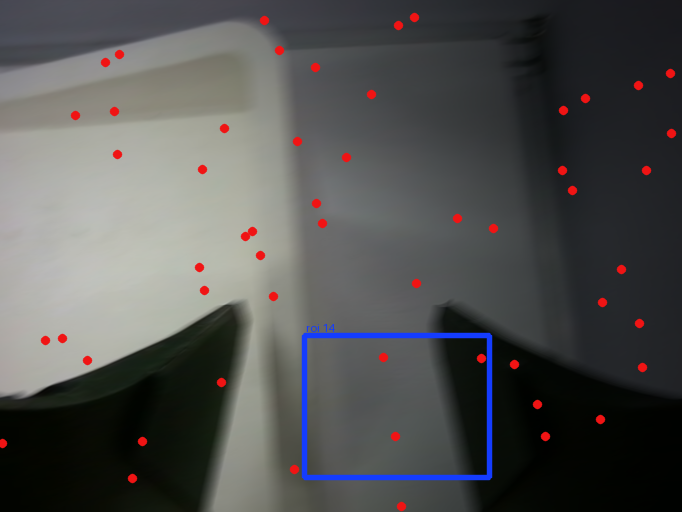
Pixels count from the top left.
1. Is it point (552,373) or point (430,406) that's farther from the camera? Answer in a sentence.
It would be point (430,406).
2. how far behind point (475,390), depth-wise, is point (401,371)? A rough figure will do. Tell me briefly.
Just about 30 cm.
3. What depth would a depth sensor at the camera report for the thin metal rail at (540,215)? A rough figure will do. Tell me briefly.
Somewhere near 45 cm.
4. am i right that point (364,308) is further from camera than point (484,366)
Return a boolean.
True
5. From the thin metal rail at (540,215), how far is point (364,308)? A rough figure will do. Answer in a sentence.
The distance is about 22 cm.
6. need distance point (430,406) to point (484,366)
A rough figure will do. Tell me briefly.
Looks like 33 cm.
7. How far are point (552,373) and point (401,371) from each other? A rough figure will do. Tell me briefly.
About 34 cm apart.
